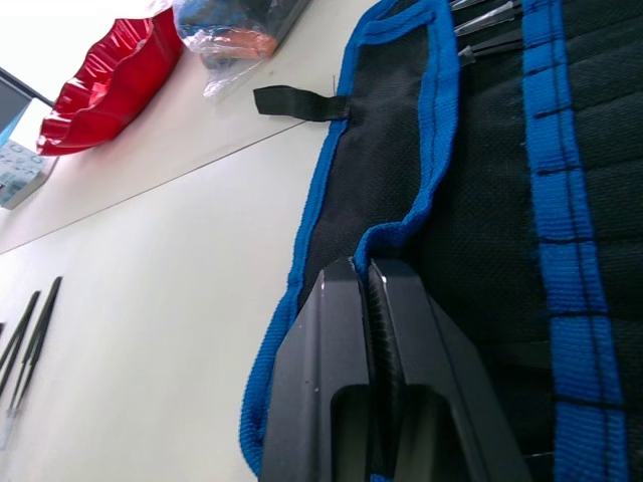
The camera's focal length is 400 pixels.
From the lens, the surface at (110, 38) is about 482 mm away.
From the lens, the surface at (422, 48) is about 146 mm away.
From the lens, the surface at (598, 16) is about 105 mm away.
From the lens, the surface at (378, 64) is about 161 mm away.
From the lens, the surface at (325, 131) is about 178 mm away.
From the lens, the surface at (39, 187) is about 565 mm away.
